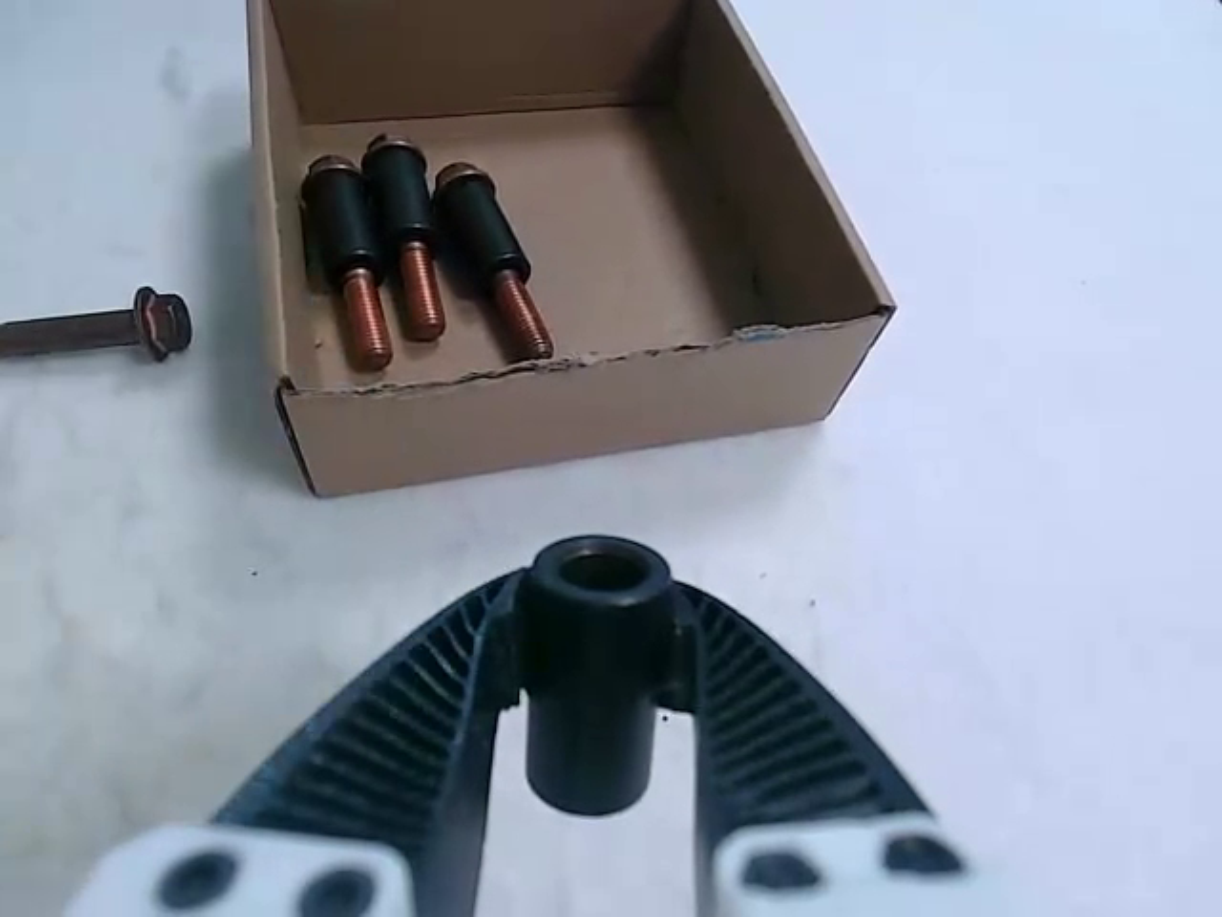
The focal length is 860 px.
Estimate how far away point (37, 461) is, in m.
0.222
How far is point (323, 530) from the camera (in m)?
0.221
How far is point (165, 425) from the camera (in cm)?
23.2
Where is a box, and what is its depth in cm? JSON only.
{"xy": [575, 409], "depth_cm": 21.6}
